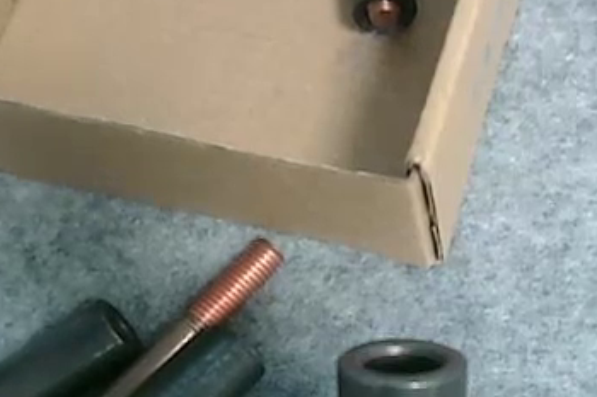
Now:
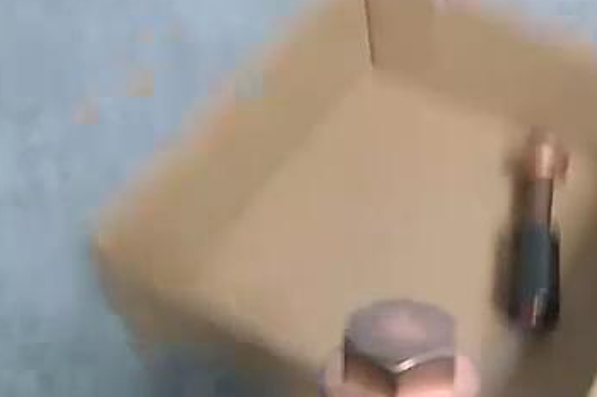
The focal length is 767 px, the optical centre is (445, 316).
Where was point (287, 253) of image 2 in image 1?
[83, 10]
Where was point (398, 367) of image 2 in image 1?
moved
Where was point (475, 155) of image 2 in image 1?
out of view
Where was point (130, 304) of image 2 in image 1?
out of view
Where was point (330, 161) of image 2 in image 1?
out of view
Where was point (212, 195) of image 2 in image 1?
out of view
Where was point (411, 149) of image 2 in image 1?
out of view
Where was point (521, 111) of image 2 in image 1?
out of view
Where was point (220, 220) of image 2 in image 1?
out of view
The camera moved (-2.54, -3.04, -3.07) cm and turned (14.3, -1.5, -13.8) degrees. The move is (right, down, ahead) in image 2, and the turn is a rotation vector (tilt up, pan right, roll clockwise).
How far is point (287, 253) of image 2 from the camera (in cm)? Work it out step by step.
In image 1: (83, 10)
Lens distortion: small
Without the rotation = (83, 10) rotated by (-14.3, 1.5, 13.8) degrees = (187, 149)
Parallax in y = 149 - 253 = -104 px
Pixels from centre = 149 - 316 = -167 px
Depth = (focal length * move down - pixels from centre * move ahead) / parallax = (767 * (-3.04) - (-167) * (-3.07)) / (-104) = (-2331.68 - 512.69) / (-104) = -2844.37 / (-104) = 27.3 cm
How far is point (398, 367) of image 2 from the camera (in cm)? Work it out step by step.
In image 1: it moved, so can't triangulate
Estimated depth ≈ 9.2 cm
